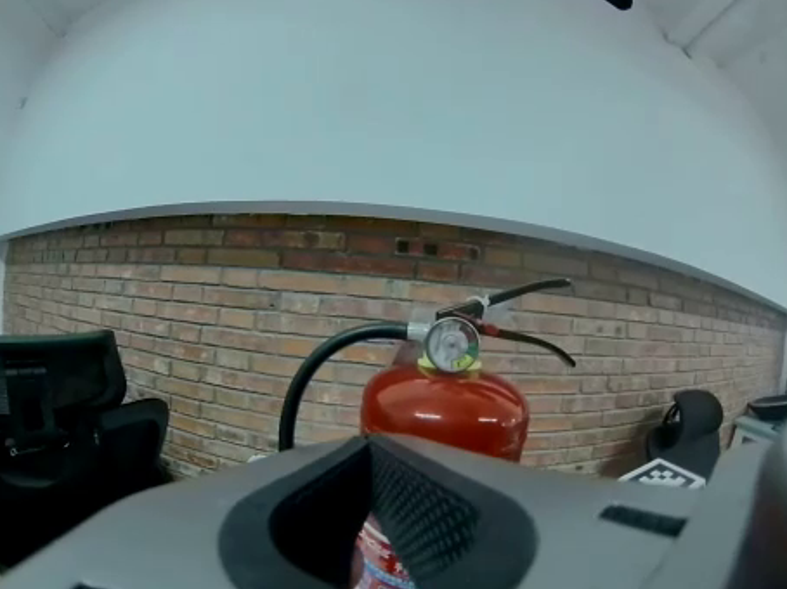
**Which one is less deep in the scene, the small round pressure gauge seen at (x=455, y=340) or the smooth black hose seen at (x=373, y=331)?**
Looks like the small round pressure gauge.

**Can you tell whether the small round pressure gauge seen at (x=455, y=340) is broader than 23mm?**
Yes.

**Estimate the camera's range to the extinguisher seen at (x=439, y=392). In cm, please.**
I'd say 16.0cm.

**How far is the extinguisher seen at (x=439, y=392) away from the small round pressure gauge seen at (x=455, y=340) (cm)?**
About 3.6cm, straight-line.

